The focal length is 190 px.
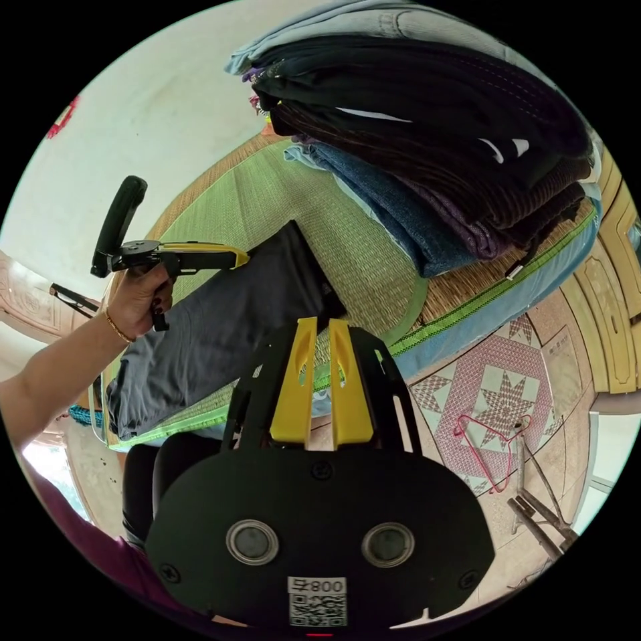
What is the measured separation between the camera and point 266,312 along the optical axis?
0.285 metres

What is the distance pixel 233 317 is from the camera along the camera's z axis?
309mm

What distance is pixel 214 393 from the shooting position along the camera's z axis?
292mm

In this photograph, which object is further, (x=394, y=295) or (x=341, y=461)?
(x=394, y=295)

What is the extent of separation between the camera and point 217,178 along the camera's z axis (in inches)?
23.49

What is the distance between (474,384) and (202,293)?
104.4 centimetres

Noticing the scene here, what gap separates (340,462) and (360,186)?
26.0cm

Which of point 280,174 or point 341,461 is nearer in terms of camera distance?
point 341,461

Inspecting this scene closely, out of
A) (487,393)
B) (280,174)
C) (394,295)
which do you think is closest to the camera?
(394,295)

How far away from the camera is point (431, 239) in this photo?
0.147m

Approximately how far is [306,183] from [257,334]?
0.340 m

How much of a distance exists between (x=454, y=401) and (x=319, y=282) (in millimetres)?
824

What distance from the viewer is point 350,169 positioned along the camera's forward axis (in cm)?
19.7

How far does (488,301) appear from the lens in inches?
6.82

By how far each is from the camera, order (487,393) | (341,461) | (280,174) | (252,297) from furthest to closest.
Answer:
(487,393) > (280,174) > (252,297) > (341,461)

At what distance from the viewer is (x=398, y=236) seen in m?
0.183

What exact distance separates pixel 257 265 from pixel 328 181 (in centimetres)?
23.0

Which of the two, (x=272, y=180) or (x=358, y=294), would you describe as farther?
(x=272, y=180)

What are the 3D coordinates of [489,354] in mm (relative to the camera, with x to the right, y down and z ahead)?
(773, 150, 638)

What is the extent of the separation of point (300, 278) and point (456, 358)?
0.806m

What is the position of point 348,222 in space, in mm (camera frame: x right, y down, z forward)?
(44, -160, 282)

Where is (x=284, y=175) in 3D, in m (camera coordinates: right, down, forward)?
(-0.095, -0.375, 0.401)

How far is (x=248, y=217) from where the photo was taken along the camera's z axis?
398 mm
